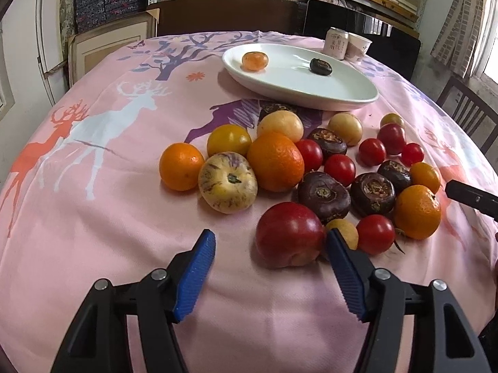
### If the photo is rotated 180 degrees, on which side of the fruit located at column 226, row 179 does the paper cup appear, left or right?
left

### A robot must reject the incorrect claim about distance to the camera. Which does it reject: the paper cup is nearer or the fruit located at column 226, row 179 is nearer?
the paper cup is nearer

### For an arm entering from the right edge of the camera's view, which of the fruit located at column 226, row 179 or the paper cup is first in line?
the paper cup

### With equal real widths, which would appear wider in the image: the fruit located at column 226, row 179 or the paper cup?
the fruit

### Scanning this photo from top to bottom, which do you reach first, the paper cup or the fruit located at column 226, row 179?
the paper cup

